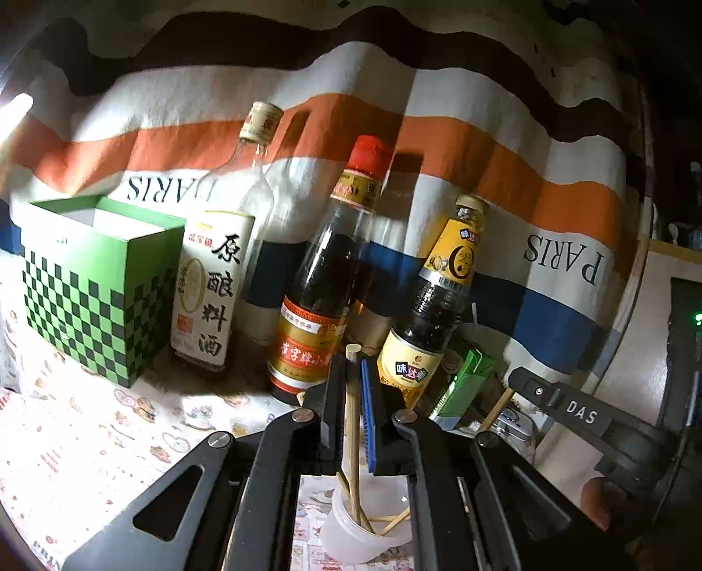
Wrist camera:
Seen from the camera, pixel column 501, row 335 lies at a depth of 30.9 centimetres.
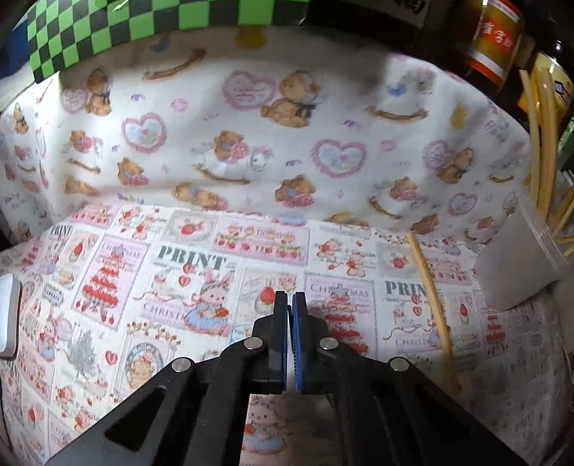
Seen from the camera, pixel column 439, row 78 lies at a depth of 9.0 centimetres.
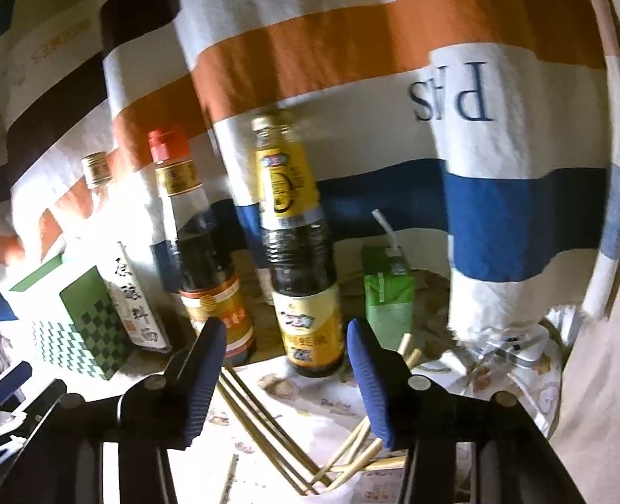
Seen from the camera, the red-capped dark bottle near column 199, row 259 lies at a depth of 27.6 centimetres.
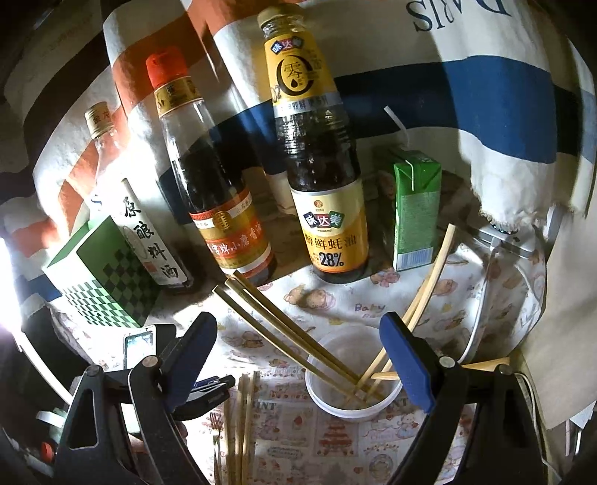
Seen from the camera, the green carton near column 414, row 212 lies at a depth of 17.4 centimetres.
